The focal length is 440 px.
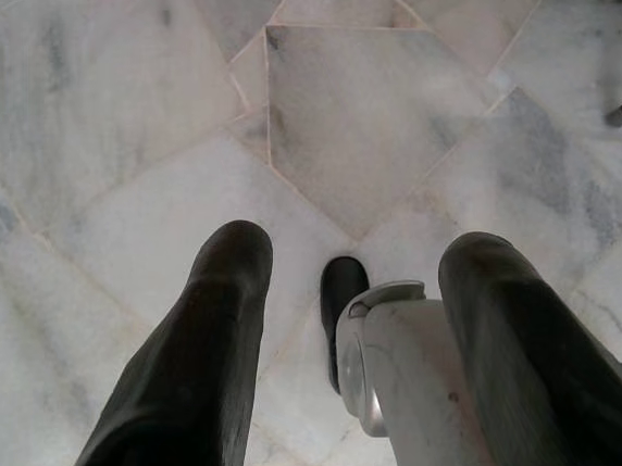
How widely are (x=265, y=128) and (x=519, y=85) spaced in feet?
1.262

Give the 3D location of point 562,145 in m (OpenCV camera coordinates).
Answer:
(0.378, -0.132, 0.652)

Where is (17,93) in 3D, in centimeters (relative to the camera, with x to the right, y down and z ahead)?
(-43.0, -20.4, 66.2)

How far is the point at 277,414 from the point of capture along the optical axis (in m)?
0.637

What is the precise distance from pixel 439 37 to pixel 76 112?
1.799 feet

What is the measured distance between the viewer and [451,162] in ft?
2.137

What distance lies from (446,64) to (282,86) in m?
0.247

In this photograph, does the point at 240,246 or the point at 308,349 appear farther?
the point at 308,349

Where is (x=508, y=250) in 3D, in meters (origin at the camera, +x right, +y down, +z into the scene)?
(0.041, 0.004, 0.091)

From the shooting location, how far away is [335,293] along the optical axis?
0.611m

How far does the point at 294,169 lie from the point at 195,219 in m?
0.161

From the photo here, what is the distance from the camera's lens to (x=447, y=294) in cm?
10.2

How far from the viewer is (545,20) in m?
0.658

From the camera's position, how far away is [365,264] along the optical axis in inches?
25.39

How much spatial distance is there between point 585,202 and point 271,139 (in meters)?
0.478

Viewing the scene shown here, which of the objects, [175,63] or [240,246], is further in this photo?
[175,63]

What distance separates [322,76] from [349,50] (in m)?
0.057

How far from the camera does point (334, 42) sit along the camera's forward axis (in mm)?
658

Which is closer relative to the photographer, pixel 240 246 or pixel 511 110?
pixel 240 246

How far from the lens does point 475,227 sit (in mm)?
649

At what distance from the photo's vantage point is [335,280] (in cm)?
61.8
